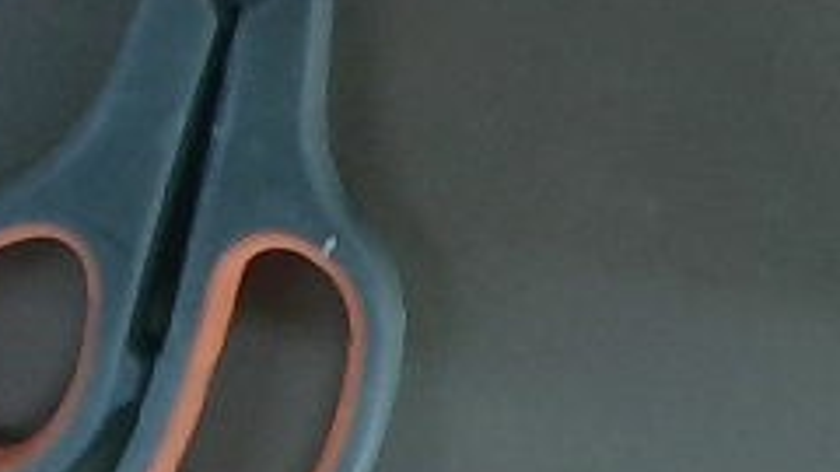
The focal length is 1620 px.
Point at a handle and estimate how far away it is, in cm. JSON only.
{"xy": [274, 201], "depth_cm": 20.9}
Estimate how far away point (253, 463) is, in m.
0.22
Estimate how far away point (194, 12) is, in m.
0.21
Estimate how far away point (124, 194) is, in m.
0.21
